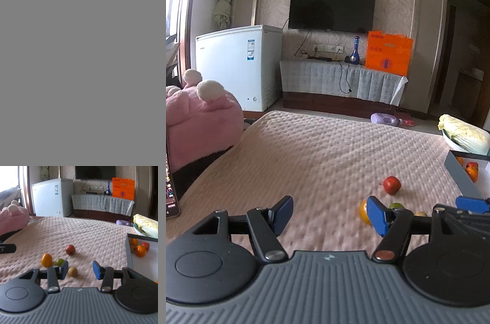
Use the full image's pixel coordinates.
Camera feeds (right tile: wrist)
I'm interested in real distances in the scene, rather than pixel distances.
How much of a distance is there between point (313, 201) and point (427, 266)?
0.803 feet

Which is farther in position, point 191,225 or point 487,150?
point 487,150

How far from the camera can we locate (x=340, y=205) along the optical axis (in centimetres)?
28.5

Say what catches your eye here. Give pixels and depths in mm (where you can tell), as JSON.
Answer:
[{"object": "covered TV bench", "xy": [341, 79], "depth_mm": 1646}, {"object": "pink plush toy", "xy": [199, 117], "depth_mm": 282}, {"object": "green fruit", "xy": [396, 205]}, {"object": "white freezer", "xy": [239, 67], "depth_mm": 1444}, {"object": "orange-yellow fruit", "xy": [364, 212]}, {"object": "red apple", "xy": [392, 184], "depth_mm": 303}]

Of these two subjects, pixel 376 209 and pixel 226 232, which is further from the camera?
pixel 376 209

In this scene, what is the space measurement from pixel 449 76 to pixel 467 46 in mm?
794

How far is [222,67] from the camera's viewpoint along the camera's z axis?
1438 millimetres

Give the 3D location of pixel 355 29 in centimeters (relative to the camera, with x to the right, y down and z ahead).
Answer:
(29.1, -142.3, 161.7)

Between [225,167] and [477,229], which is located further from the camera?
[225,167]

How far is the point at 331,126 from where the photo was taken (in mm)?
515

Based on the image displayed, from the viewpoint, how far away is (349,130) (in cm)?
50.3

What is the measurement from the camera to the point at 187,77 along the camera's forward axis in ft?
1.16

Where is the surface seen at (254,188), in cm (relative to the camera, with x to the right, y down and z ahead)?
(-12.3, 4.5, 29.1)

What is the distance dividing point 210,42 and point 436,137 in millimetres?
2018

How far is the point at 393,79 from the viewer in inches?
61.02

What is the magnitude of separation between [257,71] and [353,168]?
154.4cm

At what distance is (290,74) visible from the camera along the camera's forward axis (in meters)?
1.69

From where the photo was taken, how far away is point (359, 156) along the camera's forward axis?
402 mm
